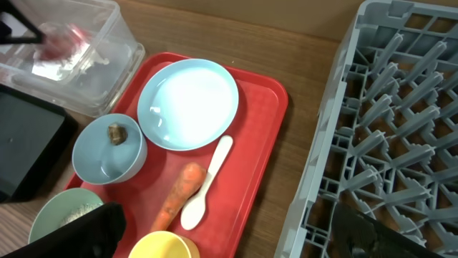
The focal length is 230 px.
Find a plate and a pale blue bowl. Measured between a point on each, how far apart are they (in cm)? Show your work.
Plate: pixel (188, 102), depth ~ 42.8 cm
Pale blue bowl: pixel (107, 163), depth ~ 40.5 cm
Difference in the image plane ~ 17.6 cm
Depth difference = 42.8 - 40.5 = 2.3 cm
Distance = sqrt(difference in the image plane**2 + depth difference**2) = sqrt(17.6**2 + 2.3**2) = 17.7 cm
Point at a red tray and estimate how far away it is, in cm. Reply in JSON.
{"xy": [140, 193], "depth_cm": 37.7}
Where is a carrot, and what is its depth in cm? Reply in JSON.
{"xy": [193, 174], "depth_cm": 33.9}
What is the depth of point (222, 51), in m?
0.475
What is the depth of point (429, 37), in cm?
35.9
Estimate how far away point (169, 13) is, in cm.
54.3
